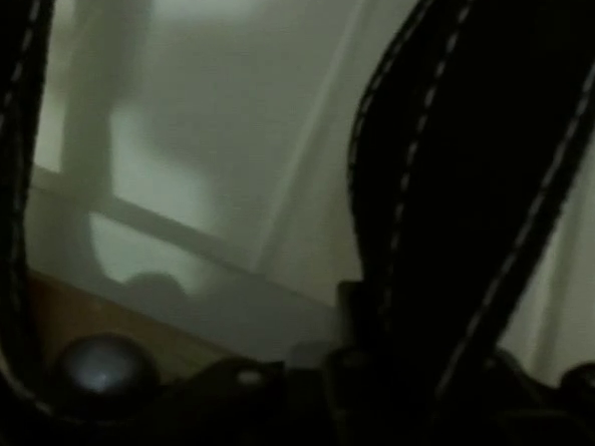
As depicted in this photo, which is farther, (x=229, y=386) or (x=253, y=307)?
(x=253, y=307)

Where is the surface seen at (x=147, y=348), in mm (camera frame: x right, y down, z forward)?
(-32, 27, 155)

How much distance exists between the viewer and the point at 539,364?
21.8 cm

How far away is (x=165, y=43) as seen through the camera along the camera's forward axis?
0.237 m

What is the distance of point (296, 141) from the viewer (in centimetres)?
23.0

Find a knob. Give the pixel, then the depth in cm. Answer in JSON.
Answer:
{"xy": [104, 367], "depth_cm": 13.5}

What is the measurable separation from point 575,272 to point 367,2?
0.369 feet

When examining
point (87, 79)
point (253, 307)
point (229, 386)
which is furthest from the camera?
point (87, 79)

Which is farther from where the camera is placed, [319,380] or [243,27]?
[243,27]

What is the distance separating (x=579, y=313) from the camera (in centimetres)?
22.8

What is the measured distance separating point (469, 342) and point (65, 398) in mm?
73

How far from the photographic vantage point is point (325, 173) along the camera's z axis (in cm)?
22.7

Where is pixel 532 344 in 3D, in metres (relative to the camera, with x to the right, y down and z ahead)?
(0.068, 0.036, 0.221)

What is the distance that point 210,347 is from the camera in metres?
0.158

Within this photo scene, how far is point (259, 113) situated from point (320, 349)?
0.091 meters

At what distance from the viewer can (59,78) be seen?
0.224 m

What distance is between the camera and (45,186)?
8.16 inches
